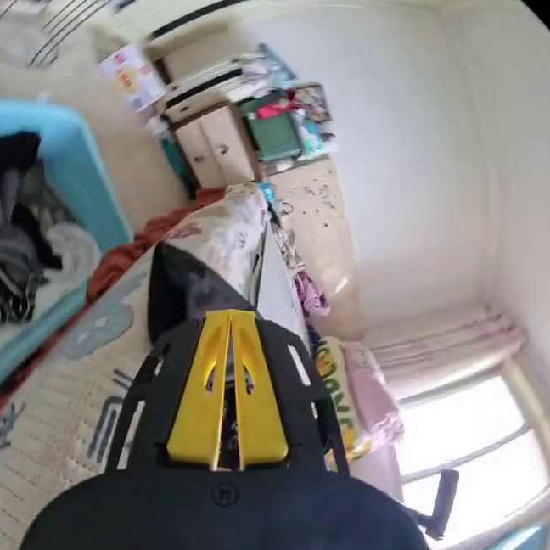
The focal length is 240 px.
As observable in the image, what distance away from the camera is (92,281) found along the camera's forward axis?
0.31 meters

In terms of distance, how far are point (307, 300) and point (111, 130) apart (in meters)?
1.80

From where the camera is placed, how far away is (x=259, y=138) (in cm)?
152.5

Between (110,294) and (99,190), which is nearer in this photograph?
(110,294)

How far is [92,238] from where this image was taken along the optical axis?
0.42m

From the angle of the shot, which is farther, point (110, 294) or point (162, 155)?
point (162, 155)

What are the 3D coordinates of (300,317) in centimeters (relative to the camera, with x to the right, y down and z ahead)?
(17.5, 28.1, 161.4)

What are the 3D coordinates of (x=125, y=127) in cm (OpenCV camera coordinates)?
(-71.3, -78.8, 93.7)

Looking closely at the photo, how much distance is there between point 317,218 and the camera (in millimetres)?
2027

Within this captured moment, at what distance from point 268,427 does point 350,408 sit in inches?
63.64

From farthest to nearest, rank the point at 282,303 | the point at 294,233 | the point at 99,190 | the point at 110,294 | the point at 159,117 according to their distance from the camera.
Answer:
1. the point at 294,233
2. the point at 159,117
3. the point at 282,303
4. the point at 99,190
5. the point at 110,294

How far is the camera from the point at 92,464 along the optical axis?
83mm

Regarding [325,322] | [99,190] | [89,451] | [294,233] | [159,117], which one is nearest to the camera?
[89,451]

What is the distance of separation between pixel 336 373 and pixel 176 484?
1.78 metres

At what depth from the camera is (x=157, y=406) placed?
6.2cm

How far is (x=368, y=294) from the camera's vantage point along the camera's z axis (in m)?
2.46

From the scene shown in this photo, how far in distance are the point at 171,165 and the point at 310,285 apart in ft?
4.73

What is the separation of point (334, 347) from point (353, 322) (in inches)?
30.37

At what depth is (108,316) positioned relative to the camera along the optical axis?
0.18m

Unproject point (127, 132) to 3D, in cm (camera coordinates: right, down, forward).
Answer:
(-70.3, -76.1, 95.3)

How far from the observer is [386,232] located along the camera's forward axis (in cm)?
219.2

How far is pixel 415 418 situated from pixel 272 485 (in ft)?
8.72

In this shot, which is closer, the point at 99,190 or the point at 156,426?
the point at 156,426
